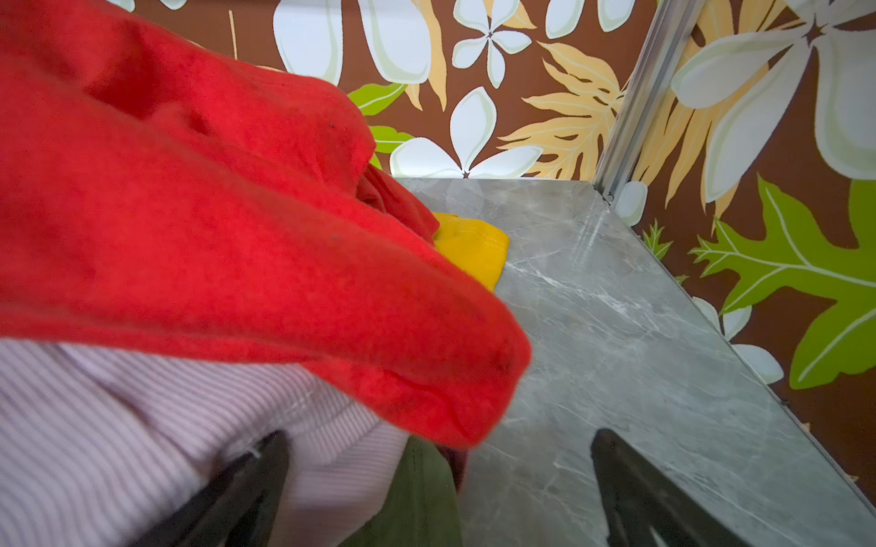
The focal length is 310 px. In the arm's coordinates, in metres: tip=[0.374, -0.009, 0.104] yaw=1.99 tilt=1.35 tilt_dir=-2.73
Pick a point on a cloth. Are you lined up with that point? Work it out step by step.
Cloth: at (472, 244)
Going straight down, the gripper lands at: (428, 535)
Offset right in the picture ≈ 0.039 m
Offset up in the picture ≈ 0.208 m
Picture right, in the arm's axes = (cos(yaw), sin(yaw)) = (cos(1.99), sin(1.99)) = (-0.407, 0.913)
Picture up, in the arm's axes = (-sin(yaw), cos(yaw)) = (-0.913, -0.407)
Move = offset right × picture right + offset up × picture up = 0.039 × (-0.407, 0.913) + 0.208 × (-0.913, -0.407) = (-0.206, -0.049) m
Goal = tip + move = (0.374, -0.009) + (-0.206, -0.049) = (0.168, -0.058) m
Distance to move = √((-0.206)² + (-0.049)²) = 0.212 m
Lined up (within 0.02 m)? 0.212 ≥ 0.02, so no
